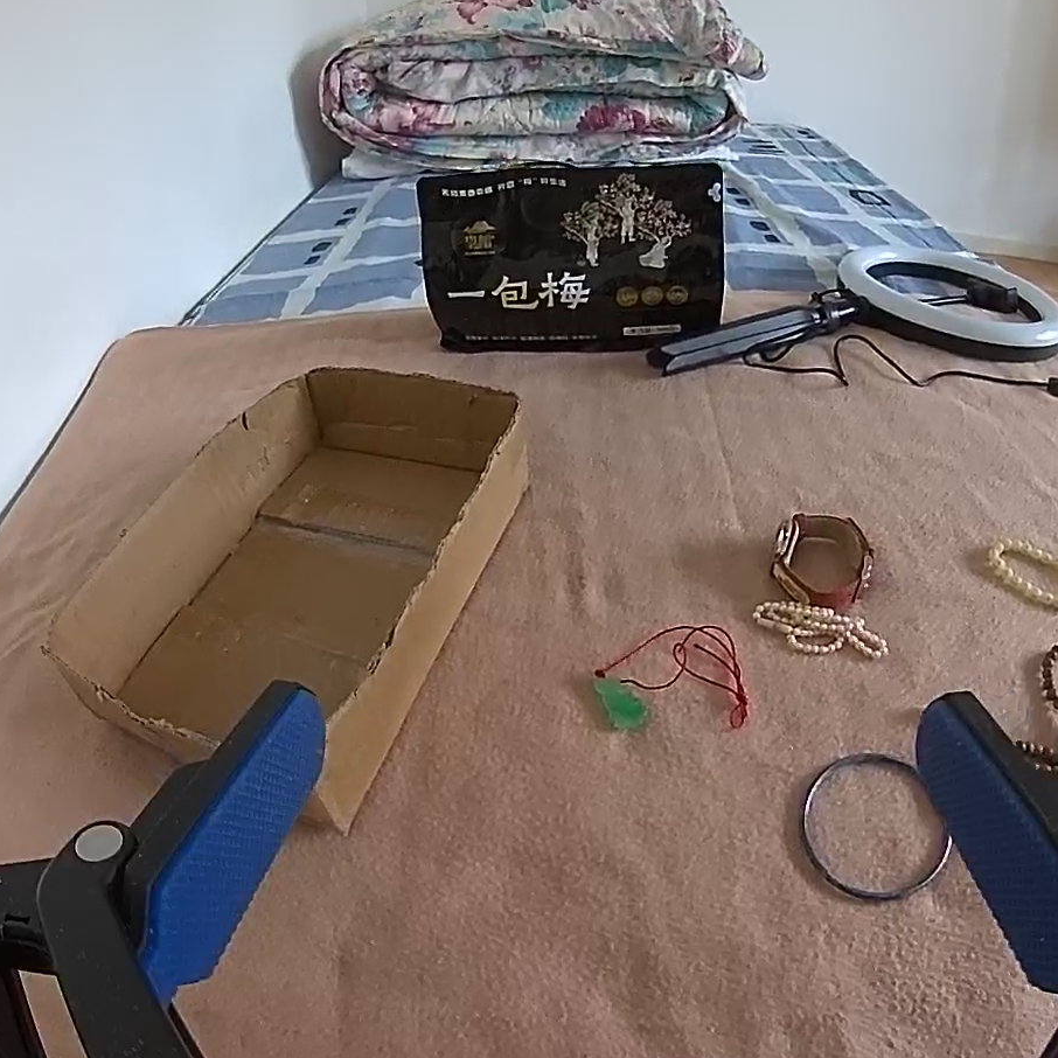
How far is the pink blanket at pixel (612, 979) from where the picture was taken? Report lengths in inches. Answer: About 8.8 inches.
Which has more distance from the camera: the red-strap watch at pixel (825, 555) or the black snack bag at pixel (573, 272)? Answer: The black snack bag.
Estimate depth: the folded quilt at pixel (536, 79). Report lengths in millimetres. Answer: About 1045 millimetres.
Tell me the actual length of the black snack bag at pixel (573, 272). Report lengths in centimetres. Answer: About 23.7 centimetres.
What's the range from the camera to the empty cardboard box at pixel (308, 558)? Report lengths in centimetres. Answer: About 38.5 centimetres.
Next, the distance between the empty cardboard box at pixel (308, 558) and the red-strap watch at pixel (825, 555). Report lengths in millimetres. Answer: About 294 millimetres.
